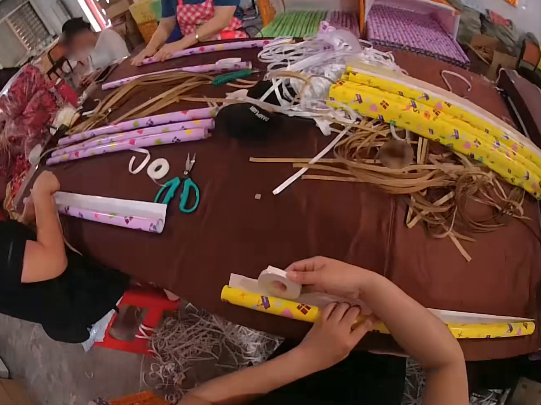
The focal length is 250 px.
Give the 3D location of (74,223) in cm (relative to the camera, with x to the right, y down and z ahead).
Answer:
(-54.0, 5.3, 54.7)

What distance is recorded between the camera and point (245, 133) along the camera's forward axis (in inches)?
23.33

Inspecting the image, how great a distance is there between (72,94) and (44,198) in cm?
70.8

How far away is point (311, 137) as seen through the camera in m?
0.572

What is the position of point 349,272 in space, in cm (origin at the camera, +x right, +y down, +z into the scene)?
(11.6, 10.0, 34.6)

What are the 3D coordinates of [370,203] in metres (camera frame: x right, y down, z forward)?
(0.202, 0.001, 0.484)

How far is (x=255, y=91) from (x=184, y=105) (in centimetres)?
22.8

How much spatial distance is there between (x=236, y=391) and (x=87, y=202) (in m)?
0.577

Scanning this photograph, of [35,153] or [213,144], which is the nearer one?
[213,144]

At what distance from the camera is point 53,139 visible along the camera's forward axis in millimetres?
737

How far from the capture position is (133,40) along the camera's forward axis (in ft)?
9.843

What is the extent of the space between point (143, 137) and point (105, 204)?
21.8cm

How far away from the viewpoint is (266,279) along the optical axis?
39.6 centimetres

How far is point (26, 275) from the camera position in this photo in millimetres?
351

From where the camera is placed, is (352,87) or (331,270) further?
(352,87)

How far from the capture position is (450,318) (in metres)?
0.328

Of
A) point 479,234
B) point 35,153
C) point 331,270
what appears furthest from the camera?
point 35,153

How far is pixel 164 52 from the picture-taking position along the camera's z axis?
873 mm

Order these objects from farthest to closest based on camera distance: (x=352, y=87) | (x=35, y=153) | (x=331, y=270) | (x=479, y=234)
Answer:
(x=35, y=153)
(x=352, y=87)
(x=479, y=234)
(x=331, y=270)

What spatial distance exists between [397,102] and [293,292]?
1.642 ft

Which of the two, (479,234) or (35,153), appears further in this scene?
(35,153)

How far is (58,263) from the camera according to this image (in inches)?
17.28

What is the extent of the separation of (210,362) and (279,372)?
0.904 metres
